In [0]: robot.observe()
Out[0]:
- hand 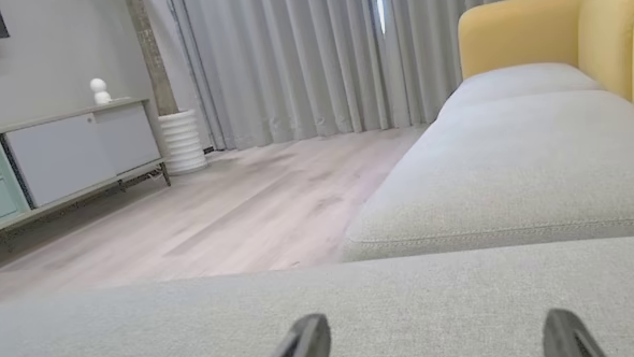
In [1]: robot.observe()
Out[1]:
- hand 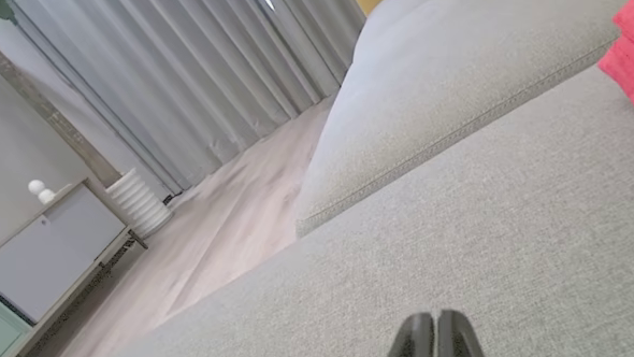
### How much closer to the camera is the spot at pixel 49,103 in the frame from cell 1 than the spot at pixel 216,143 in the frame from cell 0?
3 feet

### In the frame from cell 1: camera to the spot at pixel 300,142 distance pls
approximately 10 feet

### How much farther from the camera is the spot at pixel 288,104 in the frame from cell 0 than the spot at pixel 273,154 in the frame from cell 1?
3 feet

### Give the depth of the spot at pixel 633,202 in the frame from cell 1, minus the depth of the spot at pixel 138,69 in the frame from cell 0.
-12 feet

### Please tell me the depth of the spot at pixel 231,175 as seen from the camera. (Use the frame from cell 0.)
approximately 11 feet

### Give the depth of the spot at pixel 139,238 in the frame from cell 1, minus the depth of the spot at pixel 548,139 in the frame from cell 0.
8 feet

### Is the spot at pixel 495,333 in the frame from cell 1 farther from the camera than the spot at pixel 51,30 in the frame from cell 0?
no

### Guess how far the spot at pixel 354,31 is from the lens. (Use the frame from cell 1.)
approximately 12 feet

